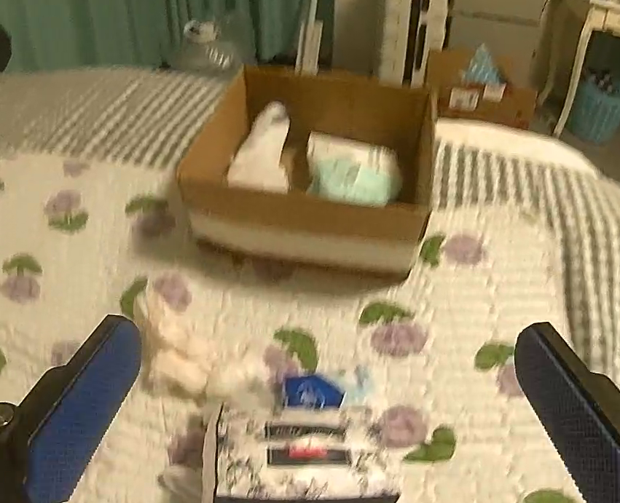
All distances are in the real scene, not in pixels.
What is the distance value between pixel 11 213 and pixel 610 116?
2211 mm

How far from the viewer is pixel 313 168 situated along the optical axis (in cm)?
47.8

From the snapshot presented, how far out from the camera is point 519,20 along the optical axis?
1.546 metres

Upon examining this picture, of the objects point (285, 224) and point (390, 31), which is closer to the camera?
point (285, 224)

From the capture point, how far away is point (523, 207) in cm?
46.7

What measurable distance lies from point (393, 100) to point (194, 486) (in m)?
0.424

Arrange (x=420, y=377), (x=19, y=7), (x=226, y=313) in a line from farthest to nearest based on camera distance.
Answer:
1. (x=19, y=7)
2. (x=226, y=313)
3. (x=420, y=377)

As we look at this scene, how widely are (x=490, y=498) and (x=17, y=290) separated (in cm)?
46.4

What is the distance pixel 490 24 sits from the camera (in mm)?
1576

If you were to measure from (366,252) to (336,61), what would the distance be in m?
2.033

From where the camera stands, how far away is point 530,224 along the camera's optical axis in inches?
17.68

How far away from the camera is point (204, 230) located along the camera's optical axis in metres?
0.418

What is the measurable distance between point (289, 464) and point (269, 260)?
24.1cm

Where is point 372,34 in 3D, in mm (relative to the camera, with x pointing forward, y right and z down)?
(2033, 308, -1072)

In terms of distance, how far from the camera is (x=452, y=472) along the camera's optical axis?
304 mm

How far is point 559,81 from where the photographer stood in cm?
184.8

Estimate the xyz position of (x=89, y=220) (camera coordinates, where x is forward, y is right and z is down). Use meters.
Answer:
(0.459, -0.245, -0.028)

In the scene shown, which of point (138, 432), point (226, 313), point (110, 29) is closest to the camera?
point (138, 432)

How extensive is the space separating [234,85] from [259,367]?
0.962ft

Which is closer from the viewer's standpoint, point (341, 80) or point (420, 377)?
point (420, 377)

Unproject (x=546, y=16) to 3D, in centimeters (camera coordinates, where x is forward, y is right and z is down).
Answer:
(171.0, 113.4, -109.1)

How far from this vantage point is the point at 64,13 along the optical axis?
129.6 centimetres
